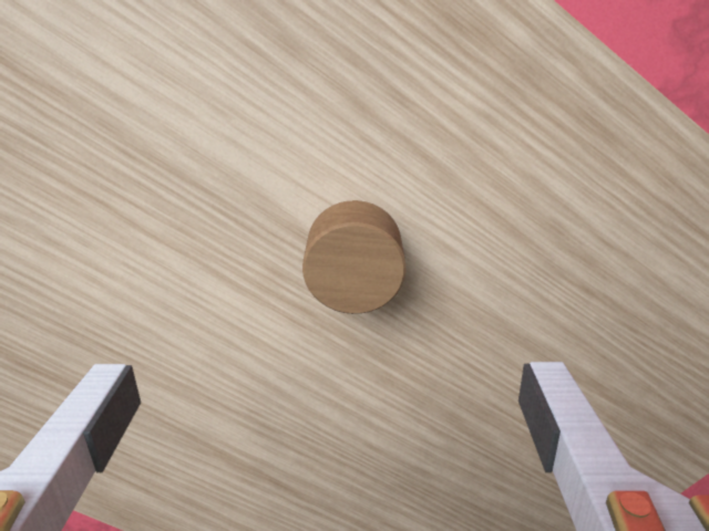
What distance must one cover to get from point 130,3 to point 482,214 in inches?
5.59

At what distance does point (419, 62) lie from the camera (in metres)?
0.181

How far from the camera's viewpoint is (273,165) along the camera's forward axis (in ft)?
0.650

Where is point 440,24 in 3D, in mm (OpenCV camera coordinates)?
(28, -79, 176)

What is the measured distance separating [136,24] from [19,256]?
0.106 m

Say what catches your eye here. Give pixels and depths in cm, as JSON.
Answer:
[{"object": "cylinder", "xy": [353, 258], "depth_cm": 18.9}]

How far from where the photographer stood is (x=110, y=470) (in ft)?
0.892

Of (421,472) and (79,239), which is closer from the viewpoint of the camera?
(79,239)

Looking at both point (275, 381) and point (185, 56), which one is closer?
point (185, 56)

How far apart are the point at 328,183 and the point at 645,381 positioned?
0.170 metres

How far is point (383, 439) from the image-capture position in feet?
0.855

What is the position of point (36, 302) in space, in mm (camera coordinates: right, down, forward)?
(-135, 16, 226)

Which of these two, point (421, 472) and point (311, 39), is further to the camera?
point (421, 472)

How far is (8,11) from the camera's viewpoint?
17.5 cm

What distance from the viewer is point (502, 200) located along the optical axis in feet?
0.668

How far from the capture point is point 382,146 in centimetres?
19.4

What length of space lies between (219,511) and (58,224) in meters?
0.172

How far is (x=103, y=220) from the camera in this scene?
0.685 ft
